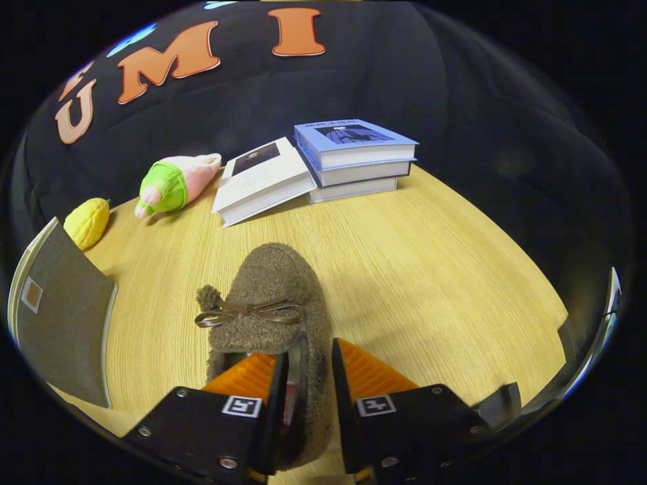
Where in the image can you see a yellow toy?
(87, 222)

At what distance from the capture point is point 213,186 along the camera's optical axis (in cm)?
48.9

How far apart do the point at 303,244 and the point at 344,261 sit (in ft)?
0.204

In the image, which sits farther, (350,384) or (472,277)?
(472,277)

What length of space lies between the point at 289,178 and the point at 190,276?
210 millimetres

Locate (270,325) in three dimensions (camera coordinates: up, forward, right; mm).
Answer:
(-57, 121, -31)

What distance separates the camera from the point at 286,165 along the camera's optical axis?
34.1 cm

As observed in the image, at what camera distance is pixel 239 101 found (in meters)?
0.489

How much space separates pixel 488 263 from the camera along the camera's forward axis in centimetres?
22.7

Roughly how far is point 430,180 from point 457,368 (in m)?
0.418

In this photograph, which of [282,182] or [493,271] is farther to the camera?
[282,182]

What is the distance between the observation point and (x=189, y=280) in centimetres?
24.6

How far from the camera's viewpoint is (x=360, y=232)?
29.5 cm

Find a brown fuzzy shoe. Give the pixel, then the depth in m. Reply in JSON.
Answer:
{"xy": [271, 283], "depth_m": 0.157}

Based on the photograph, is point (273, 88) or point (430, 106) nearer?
point (273, 88)

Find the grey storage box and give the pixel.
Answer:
[66,322]

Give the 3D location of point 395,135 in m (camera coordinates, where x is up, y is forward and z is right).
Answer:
(0.220, 0.337, 0.131)

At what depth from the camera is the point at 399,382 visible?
3.17 inches

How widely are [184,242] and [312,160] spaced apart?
26.2 centimetres

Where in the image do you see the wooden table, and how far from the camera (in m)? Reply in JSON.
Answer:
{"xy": [426, 269], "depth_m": 0.232}

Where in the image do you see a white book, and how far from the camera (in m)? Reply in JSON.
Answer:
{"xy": [261, 181], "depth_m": 0.327}

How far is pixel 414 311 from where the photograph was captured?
19.1 centimetres
